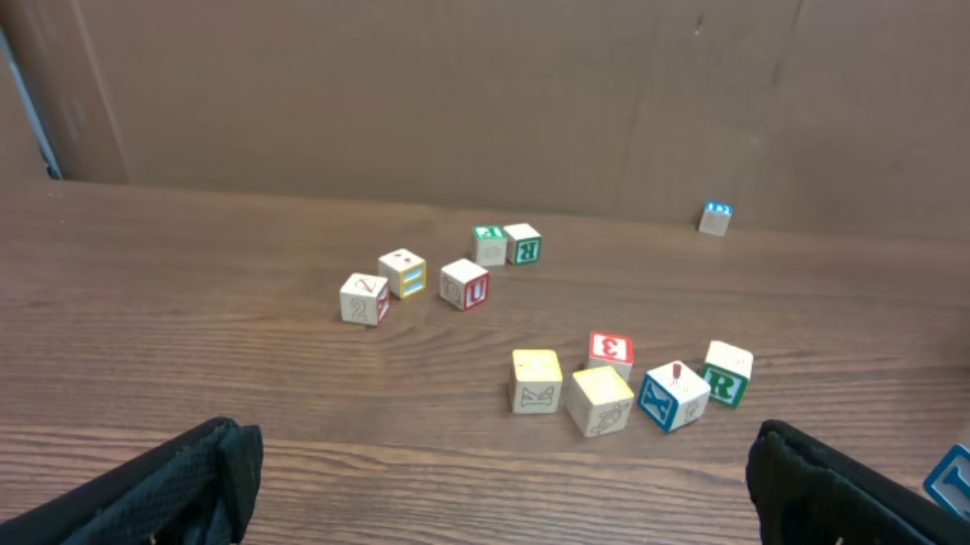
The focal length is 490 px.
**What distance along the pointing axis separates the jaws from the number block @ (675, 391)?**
around 17.9 cm

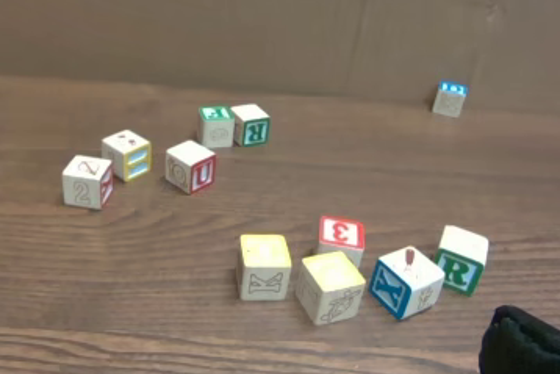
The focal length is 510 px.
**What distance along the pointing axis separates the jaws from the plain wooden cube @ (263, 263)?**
around 18.4 cm

